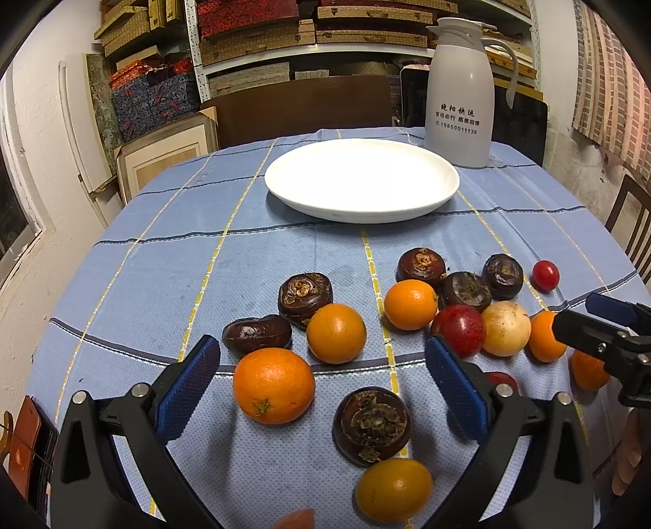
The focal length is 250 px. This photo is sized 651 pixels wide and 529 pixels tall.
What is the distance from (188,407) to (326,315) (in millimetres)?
94

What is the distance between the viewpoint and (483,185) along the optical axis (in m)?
0.326

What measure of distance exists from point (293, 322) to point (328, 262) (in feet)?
0.237

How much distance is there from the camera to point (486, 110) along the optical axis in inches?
11.93

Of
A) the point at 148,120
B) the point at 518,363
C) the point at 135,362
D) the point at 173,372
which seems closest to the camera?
the point at 173,372

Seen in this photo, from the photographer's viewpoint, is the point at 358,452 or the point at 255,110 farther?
the point at 255,110

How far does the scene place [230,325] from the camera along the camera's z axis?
0.145m

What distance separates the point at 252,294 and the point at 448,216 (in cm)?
23.4

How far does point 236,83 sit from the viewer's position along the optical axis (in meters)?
0.897

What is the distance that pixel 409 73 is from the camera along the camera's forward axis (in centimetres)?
81.6

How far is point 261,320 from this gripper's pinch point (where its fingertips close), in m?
0.042

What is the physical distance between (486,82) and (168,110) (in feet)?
4.528

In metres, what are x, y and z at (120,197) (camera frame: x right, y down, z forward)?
(-1.173, -0.410, 1.060)

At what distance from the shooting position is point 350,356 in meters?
0.144

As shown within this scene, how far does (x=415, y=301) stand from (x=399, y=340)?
33mm

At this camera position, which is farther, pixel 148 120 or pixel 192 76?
pixel 148 120

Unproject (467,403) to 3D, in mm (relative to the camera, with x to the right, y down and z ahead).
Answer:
(50, 46, 66)

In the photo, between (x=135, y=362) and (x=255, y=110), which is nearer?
(x=135, y=362)

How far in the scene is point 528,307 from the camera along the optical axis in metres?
0.163

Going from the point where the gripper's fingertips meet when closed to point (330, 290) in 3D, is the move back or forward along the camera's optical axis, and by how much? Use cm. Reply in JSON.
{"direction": "forward", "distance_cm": 5.1}

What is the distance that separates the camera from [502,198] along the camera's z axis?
0.296 metres

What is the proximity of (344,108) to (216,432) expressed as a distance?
1196 millimetres

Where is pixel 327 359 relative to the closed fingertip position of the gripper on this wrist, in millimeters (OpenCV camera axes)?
(3, 20, 13)

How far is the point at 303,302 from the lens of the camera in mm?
171

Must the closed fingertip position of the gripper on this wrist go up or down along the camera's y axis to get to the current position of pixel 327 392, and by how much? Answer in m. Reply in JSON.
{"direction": "down", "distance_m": 0.043}

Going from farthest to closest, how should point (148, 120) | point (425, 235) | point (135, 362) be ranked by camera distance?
1. point (148, 120)
2. point (425, 235)
3. point (135, 362)

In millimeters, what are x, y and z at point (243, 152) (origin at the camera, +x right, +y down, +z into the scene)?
(-181, -266, 514)
